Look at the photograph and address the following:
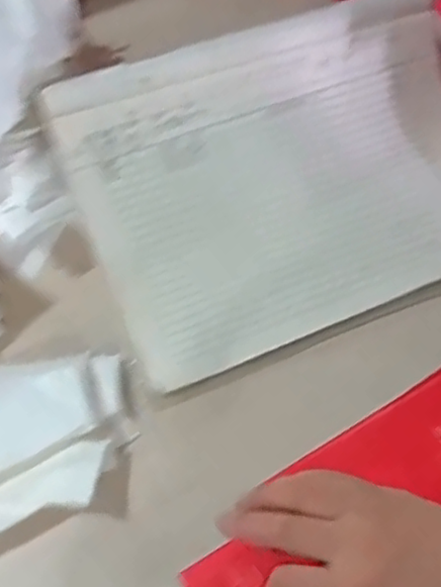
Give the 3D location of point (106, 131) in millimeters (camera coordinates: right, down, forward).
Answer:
(-77, -109, 471)

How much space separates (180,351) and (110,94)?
179 mm

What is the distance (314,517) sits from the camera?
0.359 metres

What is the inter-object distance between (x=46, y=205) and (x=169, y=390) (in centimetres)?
14.7

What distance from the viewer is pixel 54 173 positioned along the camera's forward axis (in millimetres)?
456

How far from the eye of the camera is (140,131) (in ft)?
1.576

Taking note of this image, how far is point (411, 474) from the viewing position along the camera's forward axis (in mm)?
421

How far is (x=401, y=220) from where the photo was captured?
52.5 centimetres

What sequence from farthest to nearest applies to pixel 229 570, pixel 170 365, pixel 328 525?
pixel 170 365
pixel 229 570
pixel 328 525

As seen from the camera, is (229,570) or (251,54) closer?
(229,570)

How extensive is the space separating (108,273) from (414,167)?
0.805 ft

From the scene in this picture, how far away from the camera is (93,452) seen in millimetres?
411

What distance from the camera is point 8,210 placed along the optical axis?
453mm

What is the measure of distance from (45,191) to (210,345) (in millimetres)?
152

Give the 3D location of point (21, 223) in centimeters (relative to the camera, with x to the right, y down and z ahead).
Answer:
(-13.2, -4.5, 45.8)

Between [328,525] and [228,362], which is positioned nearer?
[328,525]

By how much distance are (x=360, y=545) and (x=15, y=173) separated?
12.05 inches

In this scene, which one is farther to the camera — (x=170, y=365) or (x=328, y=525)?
(x=170, y=365)

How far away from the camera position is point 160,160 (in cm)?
49.2

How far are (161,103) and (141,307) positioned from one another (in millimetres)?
142

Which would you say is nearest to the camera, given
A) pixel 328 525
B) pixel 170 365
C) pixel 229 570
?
pixel 328 525

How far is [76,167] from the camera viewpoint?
46.1cm

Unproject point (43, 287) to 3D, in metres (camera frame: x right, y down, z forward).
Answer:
(-0.127, -0.003, 0.491)
